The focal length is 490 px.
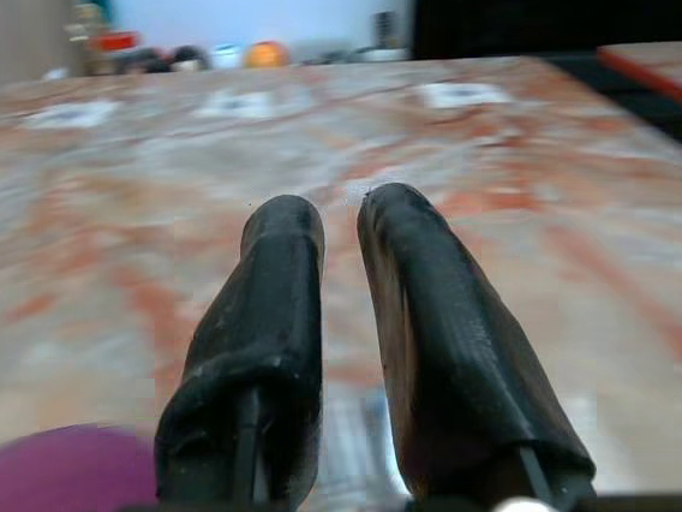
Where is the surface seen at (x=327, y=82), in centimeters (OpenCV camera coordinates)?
(-2.3, -27.4, 77.0)

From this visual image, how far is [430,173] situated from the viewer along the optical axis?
0.447 meters

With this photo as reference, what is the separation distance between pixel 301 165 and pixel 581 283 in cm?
27.1

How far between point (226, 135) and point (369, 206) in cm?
48.9

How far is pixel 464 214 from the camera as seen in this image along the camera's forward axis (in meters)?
0.382

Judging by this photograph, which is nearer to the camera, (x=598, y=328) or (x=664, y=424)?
(x=664, y=424)

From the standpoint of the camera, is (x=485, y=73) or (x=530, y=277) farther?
(x=485, y=73)

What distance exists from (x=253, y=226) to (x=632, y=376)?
0.228m

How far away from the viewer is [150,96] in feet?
2.454

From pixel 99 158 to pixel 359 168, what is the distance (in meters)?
0.278

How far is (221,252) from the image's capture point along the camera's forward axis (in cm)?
34.6

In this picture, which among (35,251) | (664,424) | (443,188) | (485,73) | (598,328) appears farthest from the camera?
(485,73)

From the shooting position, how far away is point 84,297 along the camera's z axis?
308 mm

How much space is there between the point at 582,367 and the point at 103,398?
241mm

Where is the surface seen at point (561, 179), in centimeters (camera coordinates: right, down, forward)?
(19.2, -6.7, 43.2)

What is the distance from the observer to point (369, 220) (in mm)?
98

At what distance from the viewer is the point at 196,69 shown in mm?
1273

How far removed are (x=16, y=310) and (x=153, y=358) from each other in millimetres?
112

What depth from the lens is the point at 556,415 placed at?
76 mm

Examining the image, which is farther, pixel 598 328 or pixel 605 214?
pixel 605 214

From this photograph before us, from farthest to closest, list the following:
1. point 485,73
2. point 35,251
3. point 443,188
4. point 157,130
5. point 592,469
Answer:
point 485,73 > point 157,130 > point 443,188 > point 35,251 > point 592,469

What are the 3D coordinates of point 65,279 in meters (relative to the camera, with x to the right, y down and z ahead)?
(-0.187, 0.016, 0.325)

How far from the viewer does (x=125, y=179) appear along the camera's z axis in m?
0.460
